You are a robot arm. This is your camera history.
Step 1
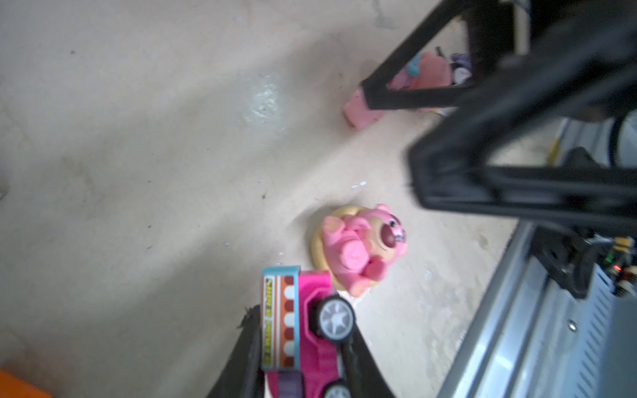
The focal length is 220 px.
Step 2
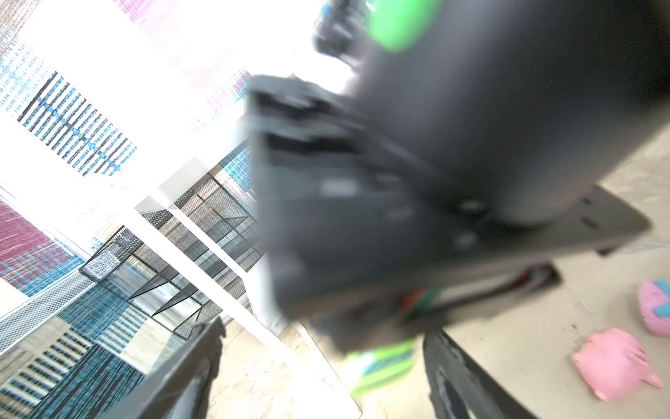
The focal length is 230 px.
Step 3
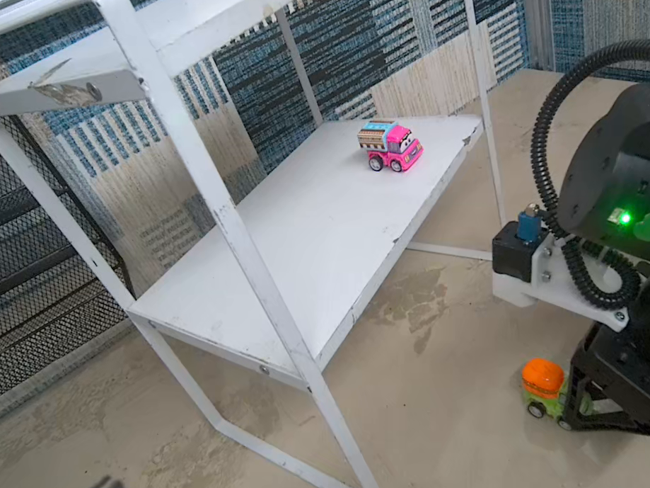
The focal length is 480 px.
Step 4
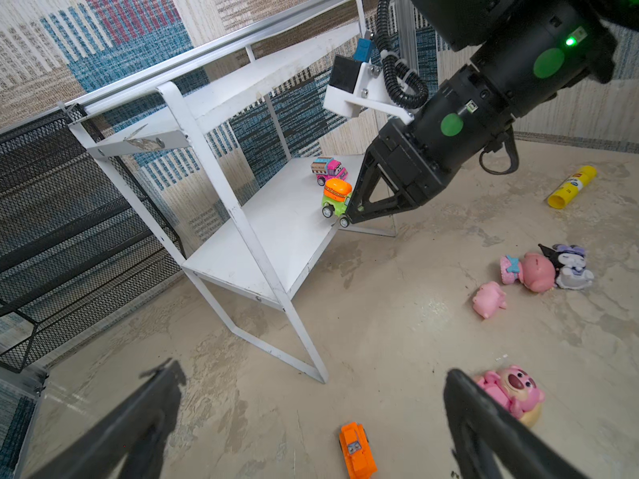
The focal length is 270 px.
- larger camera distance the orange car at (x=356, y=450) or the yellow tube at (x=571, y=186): The yellow tube.
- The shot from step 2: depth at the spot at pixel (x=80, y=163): 550 mm.
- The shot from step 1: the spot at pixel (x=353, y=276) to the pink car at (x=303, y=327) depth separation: 60 mm.
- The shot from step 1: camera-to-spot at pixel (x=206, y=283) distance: 135 mm.
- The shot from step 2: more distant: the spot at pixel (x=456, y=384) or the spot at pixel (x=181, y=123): The spot at pixel (x=181, y=123).
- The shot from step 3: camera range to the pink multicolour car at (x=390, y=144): 398 mm.
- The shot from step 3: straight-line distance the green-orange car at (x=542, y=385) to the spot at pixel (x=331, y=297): 180 mm.
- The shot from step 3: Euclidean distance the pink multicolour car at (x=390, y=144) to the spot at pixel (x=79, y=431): 469 mm.
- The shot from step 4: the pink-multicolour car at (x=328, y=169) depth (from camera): 396 mm.
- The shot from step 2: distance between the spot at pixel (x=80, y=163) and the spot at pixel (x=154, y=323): 450 mm.
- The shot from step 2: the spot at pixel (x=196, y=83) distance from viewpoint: 544 mm.
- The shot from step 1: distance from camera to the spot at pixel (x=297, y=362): 71 mm.
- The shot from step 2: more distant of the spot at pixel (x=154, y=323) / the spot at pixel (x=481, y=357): The spot at pixel (x=154, y=323).
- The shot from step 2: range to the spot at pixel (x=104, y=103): 516 mm.
